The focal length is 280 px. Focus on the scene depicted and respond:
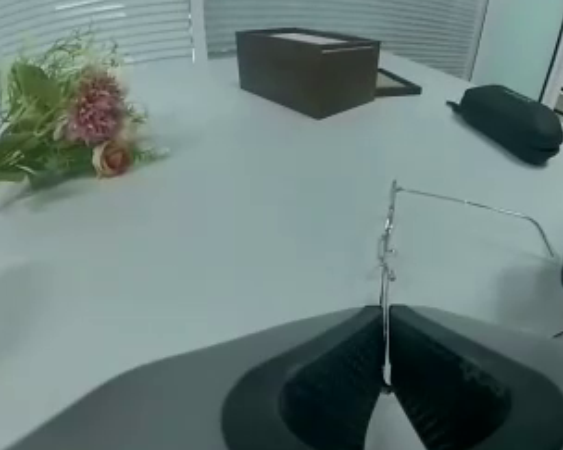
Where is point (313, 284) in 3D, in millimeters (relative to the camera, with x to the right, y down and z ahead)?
(18, 36, 171)

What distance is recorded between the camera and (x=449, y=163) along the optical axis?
9.76 inches

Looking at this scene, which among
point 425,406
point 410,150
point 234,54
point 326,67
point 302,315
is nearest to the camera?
point 425,406

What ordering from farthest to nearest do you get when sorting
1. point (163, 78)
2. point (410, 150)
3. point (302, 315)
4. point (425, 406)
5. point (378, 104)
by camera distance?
point (163, 78), point (378, 104), point (410, 150), point (302, 315), point (425, 406)

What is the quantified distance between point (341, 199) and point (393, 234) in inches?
2.17

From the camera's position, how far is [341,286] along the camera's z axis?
0.167 metres

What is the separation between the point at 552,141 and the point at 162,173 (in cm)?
41.2

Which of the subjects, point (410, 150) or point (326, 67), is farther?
point (326, 67)

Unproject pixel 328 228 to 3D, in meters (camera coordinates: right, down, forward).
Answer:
(0.033, 0.003, 0.203)

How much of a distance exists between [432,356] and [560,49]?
227.5 centimetres

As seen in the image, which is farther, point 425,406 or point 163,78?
point 163,78

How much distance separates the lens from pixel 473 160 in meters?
0.248

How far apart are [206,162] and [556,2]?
2.101 meters

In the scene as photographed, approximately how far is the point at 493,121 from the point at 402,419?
1.099 feet

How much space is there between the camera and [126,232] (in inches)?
8.74

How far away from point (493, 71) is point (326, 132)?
1.333 metres

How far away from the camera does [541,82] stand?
3.823 feet

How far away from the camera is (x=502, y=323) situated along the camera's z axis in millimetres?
126

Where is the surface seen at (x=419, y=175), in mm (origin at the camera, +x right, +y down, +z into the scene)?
(129, -46, 240)

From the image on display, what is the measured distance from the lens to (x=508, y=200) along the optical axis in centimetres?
19.5

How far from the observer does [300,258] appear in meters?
0.187

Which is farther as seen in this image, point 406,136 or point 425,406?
point 406,136

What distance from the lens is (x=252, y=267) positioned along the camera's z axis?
7.36 inches
